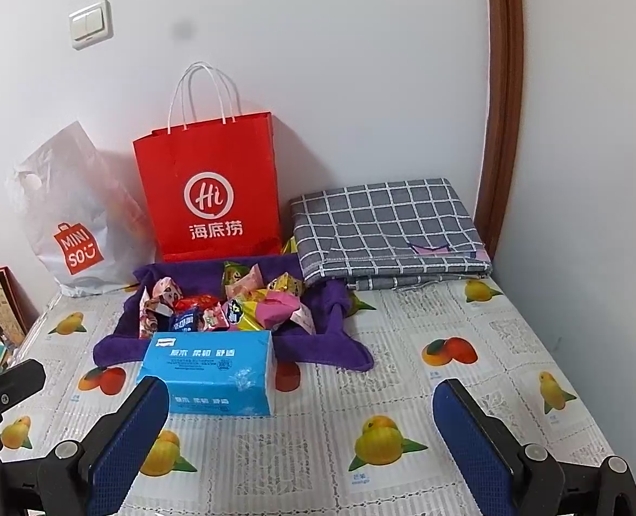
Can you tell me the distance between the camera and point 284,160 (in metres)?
0.634

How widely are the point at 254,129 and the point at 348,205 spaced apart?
0.245 m

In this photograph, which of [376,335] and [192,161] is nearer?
[376,335]

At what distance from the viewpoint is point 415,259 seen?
54.7 centimetres

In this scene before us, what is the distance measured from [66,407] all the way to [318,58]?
69.9 centimetres

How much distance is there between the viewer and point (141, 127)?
546mm

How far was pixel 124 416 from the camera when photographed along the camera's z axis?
7.3 cm

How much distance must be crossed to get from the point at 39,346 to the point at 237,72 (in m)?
0.604

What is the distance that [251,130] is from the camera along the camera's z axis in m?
0.490

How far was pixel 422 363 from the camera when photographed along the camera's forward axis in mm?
407

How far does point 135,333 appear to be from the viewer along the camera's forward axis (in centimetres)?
44.5

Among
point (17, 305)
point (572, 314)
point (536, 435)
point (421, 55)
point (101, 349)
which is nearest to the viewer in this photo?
point (536, 435)

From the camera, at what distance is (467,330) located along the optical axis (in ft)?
1.498

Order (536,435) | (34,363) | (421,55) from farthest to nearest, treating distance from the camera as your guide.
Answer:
1. (421,55)
2. (536,435)
3. (34,363)

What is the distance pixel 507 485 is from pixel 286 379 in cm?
36.5

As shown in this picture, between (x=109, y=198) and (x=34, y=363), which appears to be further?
(x=109, y=198)

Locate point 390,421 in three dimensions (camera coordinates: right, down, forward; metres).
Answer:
(0.083, 0.181, 0.337)

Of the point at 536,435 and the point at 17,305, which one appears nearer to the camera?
the point at 536,435

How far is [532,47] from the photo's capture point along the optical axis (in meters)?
0.456

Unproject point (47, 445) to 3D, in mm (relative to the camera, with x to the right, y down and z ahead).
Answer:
(-347, 234, 269)

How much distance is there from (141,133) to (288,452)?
601 millimetres

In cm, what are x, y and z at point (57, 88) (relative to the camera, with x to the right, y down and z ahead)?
(-51.7, -36.5, 45.8)

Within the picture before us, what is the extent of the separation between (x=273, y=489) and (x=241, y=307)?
243 mm
